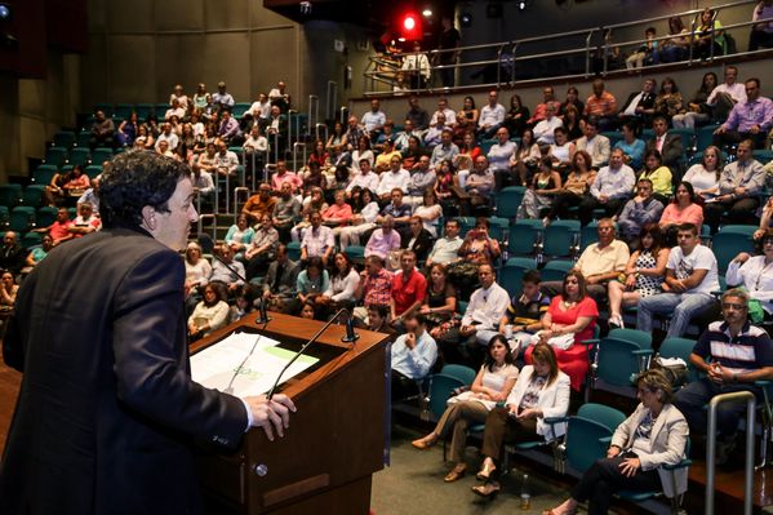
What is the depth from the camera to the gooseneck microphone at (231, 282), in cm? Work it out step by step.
Edges: (217, 244), (247, 313)
True size across the line of sight: about 24.4 cm
Size in the image = sqrt((247 - 217)^2 + (313 - 244)^2) = 75 px
Focal length: about 730 px
Depth = focal length * true size / size in the image = 730 * 24.4 / 75 = 237.5 cm
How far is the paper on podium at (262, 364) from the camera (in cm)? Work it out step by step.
Edges: (190, 357), (319, 361)
True size across the line of sight: about 34.2 cm
Size in the image = sqrt((319 - 190)^2 + (361 - 357)^2) = 129 px
Depth = focal length * true size / size in the image = 730 * 34.2 / 129 = 193.5 cm
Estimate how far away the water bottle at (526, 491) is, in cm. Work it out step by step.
Edges: (526, 473), (525, 510)
True size across the line of sight: about 23.7 cm
Size in the image = sqrt((526 - 525)^2 + (510 - 473)^2) = 37 px
Depth = focal length * true size / size in the image = 730 * 23.7 / 37 = 467.6 cm
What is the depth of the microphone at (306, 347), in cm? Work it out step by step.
Edges: (268, 399), (350, 318)
True size across the line of sight: about 29.5 cm
Size in the image = sqrt((350 - 268)^2 + (399 - 318)^2) = 115 px
Depth = focal length * true size / size in the image = 730 * 29.5 / 115 = 187.3 cm
